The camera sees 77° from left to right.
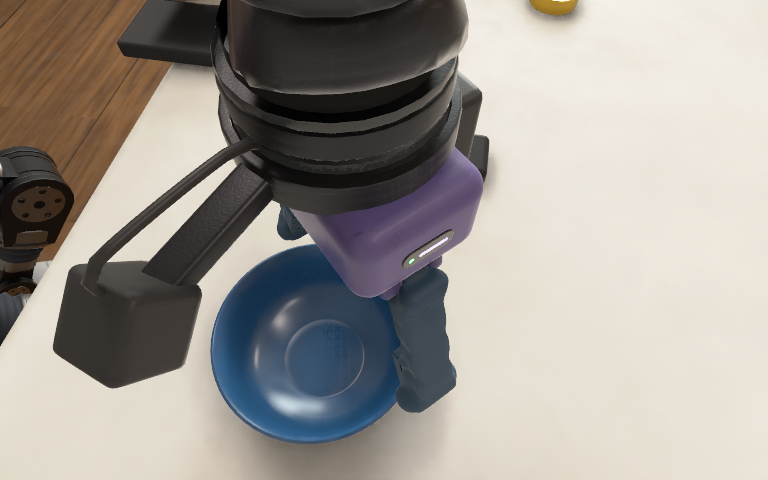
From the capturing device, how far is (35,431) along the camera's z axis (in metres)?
0.30

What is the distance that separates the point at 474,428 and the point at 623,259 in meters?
0.17

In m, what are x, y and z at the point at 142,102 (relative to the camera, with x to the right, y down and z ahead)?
(-0.771, -0.439, 1.553)

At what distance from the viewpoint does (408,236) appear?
132mm

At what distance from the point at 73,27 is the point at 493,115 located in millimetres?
1903

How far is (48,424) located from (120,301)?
26.3 cm

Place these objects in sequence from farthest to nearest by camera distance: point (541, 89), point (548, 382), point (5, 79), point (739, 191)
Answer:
point (5, 79), point (541, 89), point (739, 191), point (548, 382)

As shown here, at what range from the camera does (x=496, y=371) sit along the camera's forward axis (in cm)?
31.9

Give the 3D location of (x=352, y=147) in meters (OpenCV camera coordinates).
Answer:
(-0.007, -0.022, 0.113)

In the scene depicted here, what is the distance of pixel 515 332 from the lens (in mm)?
333

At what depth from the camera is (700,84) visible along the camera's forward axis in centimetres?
46.4

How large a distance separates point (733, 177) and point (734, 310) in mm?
127

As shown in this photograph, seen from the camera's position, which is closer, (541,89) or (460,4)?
(460,4)

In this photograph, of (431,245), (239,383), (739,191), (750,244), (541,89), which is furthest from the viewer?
(541,89)

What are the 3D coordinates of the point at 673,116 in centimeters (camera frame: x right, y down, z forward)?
(26.3, -11.2, 44.2)

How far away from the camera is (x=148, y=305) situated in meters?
0.11

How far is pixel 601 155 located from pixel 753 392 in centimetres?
20.6

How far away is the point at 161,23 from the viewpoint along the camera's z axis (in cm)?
48.1

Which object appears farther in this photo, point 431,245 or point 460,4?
point 431,245

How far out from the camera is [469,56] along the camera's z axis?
0.48 meters

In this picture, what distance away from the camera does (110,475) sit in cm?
28.6

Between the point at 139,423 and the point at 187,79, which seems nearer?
the point at 139,423

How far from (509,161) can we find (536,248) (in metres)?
0.09
